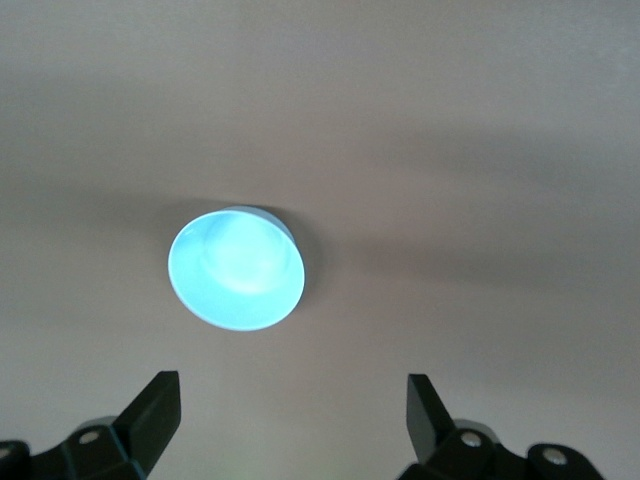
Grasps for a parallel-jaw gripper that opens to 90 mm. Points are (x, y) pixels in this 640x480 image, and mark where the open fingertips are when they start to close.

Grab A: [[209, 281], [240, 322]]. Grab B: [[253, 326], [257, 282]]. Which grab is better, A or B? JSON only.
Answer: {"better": "B", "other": "slips"}

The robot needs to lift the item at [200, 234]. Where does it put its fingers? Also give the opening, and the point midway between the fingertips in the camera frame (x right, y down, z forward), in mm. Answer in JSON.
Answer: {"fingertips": [[158, 240], [217, 251]], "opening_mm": 55, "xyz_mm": [-125, 4, 358]}

